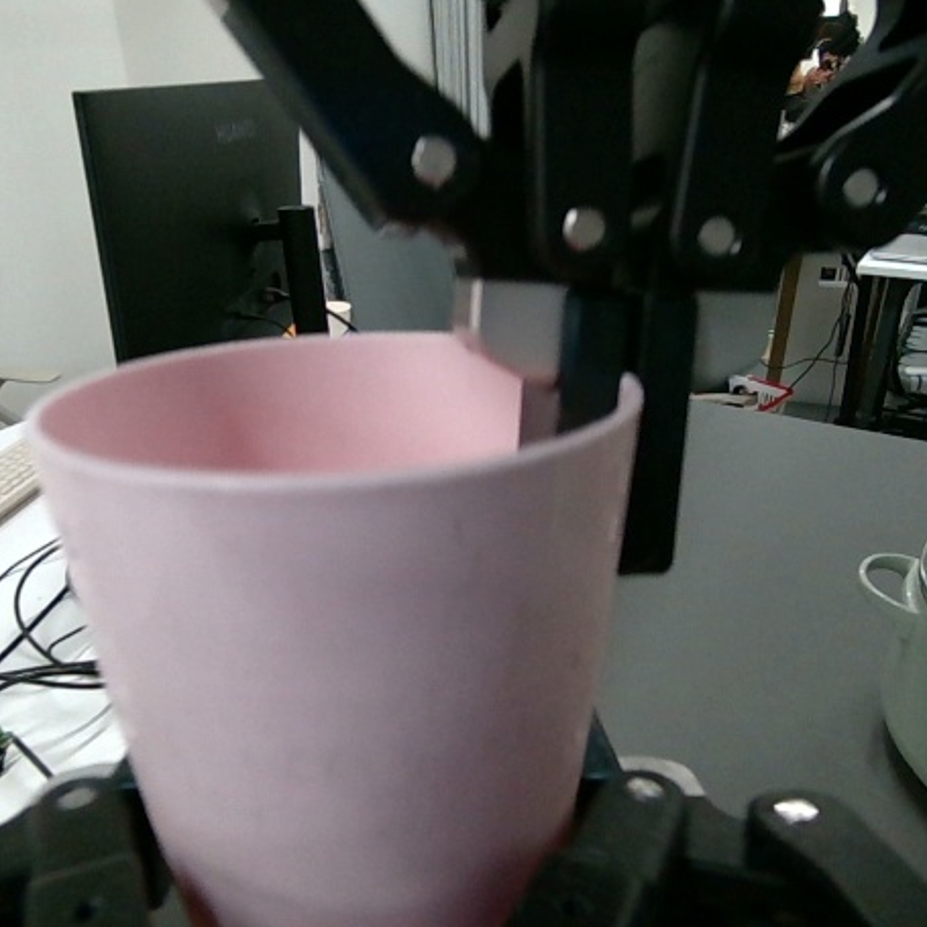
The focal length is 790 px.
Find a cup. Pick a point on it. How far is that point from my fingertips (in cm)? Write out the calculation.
Where the fingertips would meet: at (380, 744), depth ≈ 16.4 cm
Cup: at (343, 624), depth ≈ 7.7 cm
Ahead = object depth − fingertip depth = 7.7 − 16.4 = -8.7 cm
Right of the fingertips ≈ 0.2 cm
Down from the fingertips ≈ -4.5 cm
Distance = √(ahead² + right² + down²) = √((-8.7)² + 0.2² + (-4.5)²) = 9.8 cm
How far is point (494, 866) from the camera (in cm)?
9.9
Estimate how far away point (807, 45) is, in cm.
10.0
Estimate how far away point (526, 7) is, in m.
0.095
